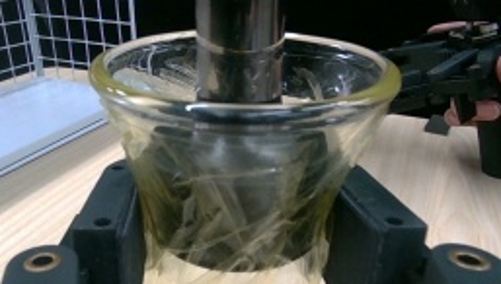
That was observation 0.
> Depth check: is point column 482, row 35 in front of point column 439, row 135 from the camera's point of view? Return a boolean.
True
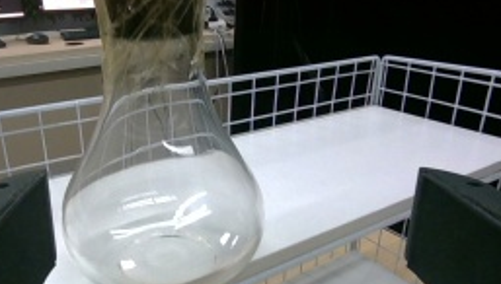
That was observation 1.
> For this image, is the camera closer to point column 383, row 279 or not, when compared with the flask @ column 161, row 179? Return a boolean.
False
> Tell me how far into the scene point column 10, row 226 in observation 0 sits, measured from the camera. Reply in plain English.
0.254 m, roughly.
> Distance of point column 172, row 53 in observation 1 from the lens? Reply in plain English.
About 0.152 m from the camera.
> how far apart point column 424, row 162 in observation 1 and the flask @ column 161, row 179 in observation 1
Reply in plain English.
About 0.233 m.
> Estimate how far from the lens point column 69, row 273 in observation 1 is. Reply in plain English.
The camera is 0.188 m from point column 69, row 273 in observation 1.
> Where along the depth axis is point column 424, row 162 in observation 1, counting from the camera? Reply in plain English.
0.326 m from the camera.
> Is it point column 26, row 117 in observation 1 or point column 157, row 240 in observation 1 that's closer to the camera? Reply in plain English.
It looks like point column 157, row 240 in observation 1 is nearer.
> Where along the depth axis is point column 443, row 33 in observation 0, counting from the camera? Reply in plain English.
Somewhere near 0.364 m.
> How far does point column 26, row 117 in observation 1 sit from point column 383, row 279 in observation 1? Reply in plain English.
Roughly 1.266 m in a straight line.
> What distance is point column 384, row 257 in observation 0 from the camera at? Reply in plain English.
I'd estimate 0.074 m.
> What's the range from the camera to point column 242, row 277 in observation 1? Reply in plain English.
Its depth is about 0.203 m.
